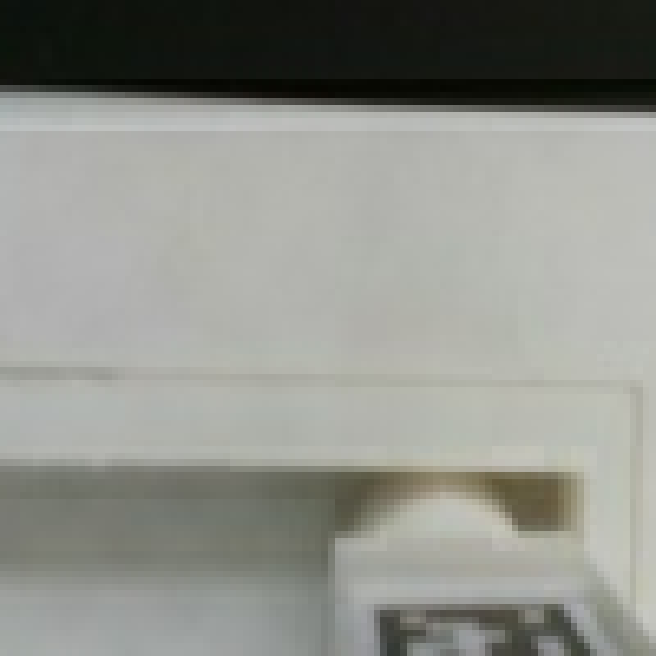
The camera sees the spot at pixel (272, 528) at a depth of 164 millimeters.
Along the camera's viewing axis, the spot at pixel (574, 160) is 132 millimeters out.
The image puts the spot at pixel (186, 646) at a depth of 165 millimeters.
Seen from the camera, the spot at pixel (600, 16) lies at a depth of 159 millimeters.
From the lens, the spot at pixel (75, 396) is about 137 millimeters away.
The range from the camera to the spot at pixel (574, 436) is 134 millimeters.
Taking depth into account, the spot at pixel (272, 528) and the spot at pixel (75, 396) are 37 millimeters apart.
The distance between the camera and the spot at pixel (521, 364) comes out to 134 millimeters.
